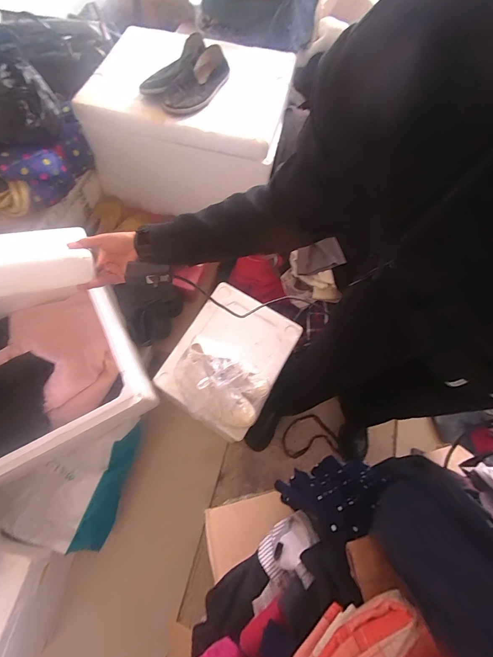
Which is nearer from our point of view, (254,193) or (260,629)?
(260,629)

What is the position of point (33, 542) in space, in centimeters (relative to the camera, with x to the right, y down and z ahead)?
(-53.9, 53.4, 82.9)

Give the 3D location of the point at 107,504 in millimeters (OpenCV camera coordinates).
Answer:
(-410, 506, 962)

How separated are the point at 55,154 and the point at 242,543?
1.10m

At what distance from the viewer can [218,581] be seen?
0.64 metres

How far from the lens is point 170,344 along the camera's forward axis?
42.78 inches

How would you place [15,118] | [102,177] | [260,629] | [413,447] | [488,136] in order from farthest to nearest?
1. [413,447]
2. [102,177]
3. [488,136]
4. [15,118]
5. [260,629]

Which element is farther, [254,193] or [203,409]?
[254,193]

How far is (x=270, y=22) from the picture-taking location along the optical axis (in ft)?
3.57

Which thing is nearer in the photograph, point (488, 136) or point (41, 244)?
point (41, 244)

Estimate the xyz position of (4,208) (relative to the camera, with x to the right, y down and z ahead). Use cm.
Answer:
(-65.5, -32.5, 78.8)

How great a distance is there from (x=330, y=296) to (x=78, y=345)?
81.4 cm

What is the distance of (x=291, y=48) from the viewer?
105.6cm

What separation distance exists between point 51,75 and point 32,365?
95.2 centimetres

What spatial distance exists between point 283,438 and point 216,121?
110.0 cm

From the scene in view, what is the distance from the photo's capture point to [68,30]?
96.4cm

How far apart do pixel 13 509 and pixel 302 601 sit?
77.5 centimetres

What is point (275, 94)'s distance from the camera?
957 millimetres

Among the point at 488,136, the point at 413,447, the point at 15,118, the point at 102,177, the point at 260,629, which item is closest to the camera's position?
the point at 260,629

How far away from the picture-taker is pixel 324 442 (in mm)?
1249

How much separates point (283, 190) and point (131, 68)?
2.219 ft

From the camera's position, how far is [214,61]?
3.037 feet

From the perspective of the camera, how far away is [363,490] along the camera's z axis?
2.080 ft
